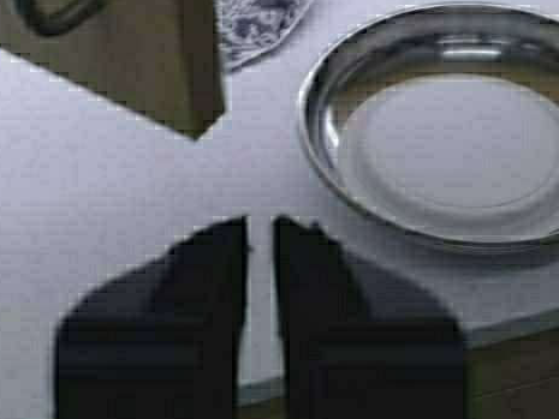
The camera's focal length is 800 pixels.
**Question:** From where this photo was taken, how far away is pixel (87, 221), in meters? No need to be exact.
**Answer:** 0.69 m from the camera.

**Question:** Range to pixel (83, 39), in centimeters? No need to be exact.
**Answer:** 25 cm, roughly.

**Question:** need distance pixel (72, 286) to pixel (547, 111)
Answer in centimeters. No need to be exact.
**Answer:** I'd say 45 cm.

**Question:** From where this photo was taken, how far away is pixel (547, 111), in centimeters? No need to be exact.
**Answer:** It's 74 cm away.

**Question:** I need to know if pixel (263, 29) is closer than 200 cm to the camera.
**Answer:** Yes

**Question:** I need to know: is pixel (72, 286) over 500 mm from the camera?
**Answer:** Yes

